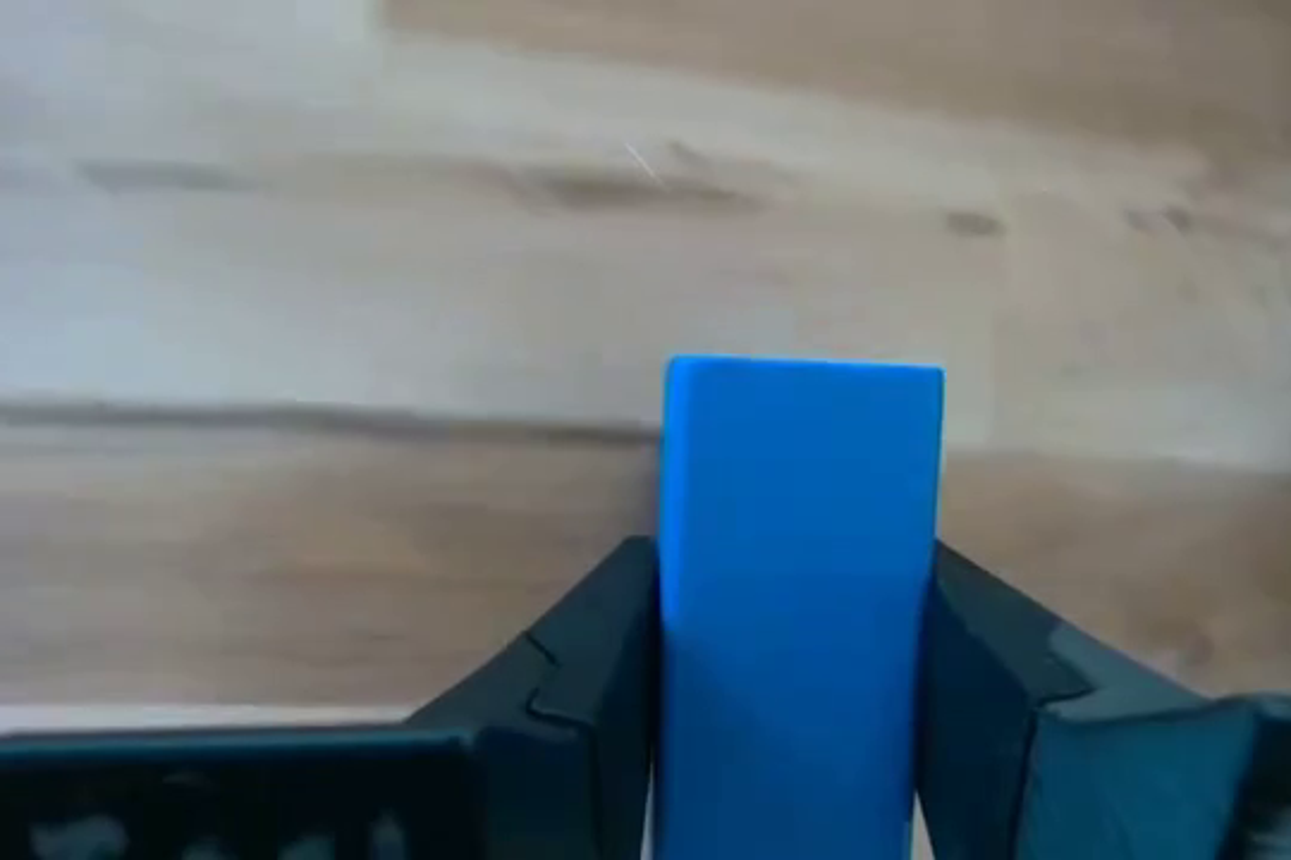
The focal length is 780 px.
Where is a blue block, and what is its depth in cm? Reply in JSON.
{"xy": [799, 438], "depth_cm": 8.4}
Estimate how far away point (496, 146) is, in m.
0.116
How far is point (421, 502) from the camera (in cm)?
11.7
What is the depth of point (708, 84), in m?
0.121
